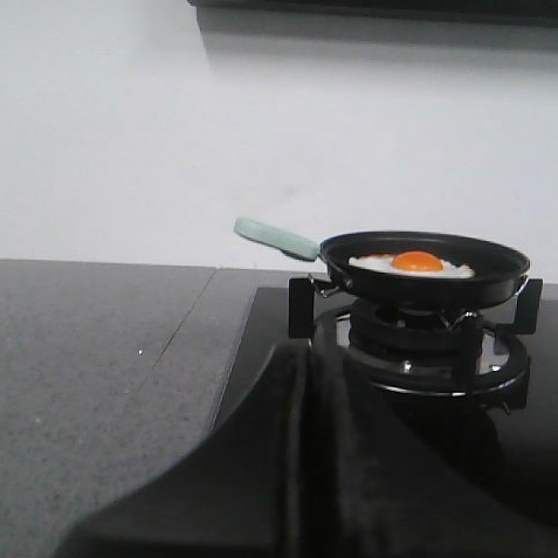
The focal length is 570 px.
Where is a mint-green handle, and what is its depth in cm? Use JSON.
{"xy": [293, 245], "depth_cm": 39.4}
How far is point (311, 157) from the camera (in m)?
0.722
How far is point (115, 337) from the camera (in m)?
0.499
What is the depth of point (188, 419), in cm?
36.7
